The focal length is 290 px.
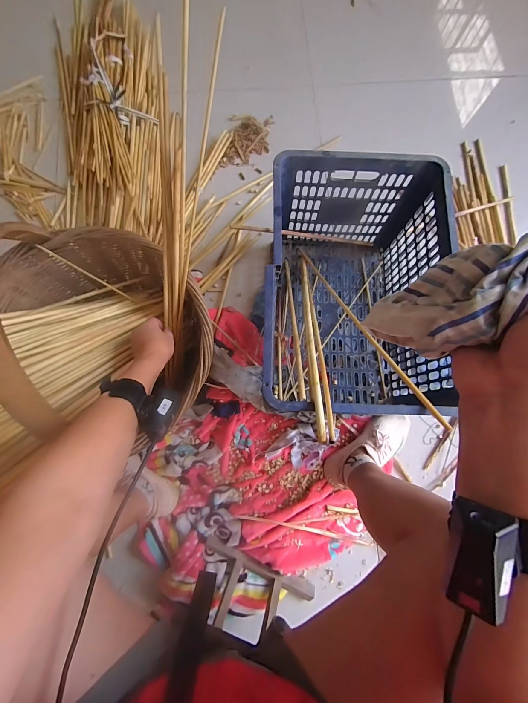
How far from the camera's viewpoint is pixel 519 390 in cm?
19.1

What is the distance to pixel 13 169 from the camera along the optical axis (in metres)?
0.85

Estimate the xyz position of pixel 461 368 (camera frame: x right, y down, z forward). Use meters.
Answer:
(0.159, 0.014, 0.230)

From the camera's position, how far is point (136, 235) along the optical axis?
1.718ft

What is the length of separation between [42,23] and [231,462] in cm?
151.5

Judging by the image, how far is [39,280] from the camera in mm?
588

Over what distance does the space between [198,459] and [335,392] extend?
0.37 metres

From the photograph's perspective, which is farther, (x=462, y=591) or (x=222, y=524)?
(x=222, y=524)

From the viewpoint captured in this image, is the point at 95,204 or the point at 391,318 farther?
the point at 95,204

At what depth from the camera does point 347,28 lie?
0.99m

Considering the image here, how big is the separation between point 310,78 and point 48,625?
1357 mm

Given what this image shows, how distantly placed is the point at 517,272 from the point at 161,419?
394mm

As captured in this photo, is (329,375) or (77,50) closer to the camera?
(329,375)

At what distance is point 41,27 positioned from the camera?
3.069 ft

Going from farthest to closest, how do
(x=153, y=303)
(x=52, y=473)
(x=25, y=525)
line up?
(x=153, y=303) > (x=52, y=473) > (x=25, y=525)

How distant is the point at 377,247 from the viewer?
0.80 metres

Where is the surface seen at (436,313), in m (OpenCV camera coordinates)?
(0.149, -0.033, 0.247)

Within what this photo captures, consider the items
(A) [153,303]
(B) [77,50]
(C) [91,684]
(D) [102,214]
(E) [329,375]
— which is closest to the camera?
(C) [91,684]

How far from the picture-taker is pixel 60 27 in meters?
0.94

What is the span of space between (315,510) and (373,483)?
26.4 centimetres

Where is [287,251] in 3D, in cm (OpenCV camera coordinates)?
(6.6, -28.0, 79.8)

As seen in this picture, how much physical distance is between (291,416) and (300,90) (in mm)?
1014

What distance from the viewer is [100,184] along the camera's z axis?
2.647 feet
